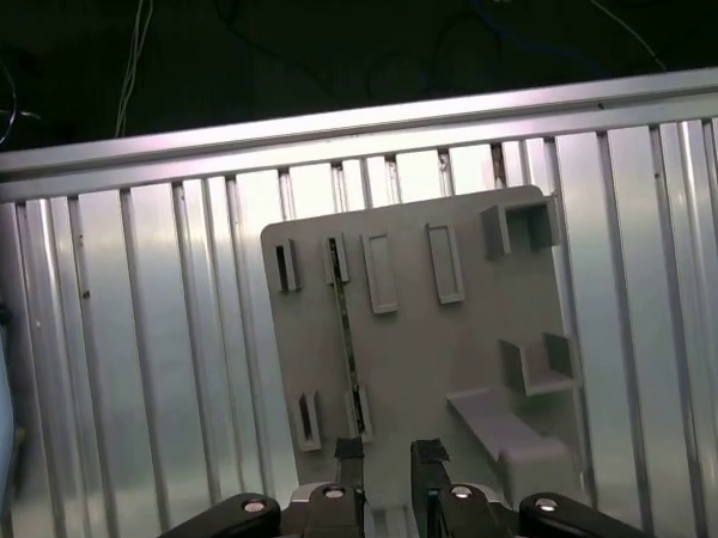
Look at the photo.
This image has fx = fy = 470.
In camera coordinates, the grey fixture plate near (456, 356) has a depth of 34.1 centimetres.
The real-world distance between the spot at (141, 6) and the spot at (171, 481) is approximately 124.3 centimetres.
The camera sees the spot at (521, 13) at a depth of 118.4 centimetres.
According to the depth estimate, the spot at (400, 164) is 35.3 centimetres from the camera.
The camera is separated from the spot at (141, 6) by 119.1 centimetres.
